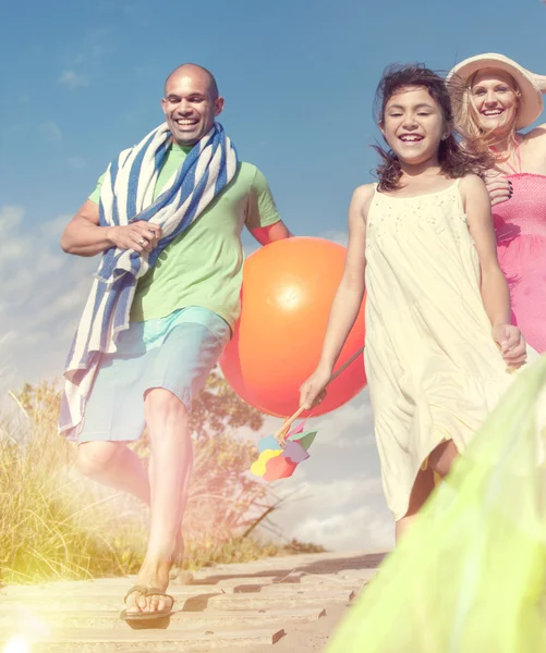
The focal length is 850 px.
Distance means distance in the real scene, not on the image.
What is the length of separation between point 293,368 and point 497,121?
140 cm

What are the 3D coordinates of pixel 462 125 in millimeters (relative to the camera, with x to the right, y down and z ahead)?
(751, -796, 3367)

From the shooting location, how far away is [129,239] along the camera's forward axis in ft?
12.8

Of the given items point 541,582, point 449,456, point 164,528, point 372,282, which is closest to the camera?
point 541,582

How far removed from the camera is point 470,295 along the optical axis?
2697 mm

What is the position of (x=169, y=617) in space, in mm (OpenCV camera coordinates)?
(-412, 1160, 3385)

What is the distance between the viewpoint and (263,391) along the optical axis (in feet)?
13.3

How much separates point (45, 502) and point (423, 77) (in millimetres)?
4111

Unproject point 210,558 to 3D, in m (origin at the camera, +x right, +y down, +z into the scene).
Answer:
(-0.51, 1.92, 7.02)

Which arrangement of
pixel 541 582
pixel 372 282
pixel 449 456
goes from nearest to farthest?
pixel 541 582 → pixel 449 456 → pixel 372 282

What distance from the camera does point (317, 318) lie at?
12.8ft

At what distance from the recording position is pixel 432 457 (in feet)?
8.08

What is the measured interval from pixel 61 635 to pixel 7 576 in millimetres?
2122

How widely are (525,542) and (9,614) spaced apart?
128 inches

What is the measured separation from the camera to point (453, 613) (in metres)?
1.03

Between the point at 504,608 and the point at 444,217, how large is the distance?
6.40ft

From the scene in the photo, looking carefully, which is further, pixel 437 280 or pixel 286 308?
pixel 286 308

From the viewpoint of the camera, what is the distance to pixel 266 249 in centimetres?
416

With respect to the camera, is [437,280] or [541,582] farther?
[437,280]

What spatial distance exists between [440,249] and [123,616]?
6.06 feet

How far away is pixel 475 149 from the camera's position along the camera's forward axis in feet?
10.2

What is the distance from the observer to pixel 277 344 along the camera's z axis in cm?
390

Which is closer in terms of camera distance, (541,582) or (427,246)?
(541,582)
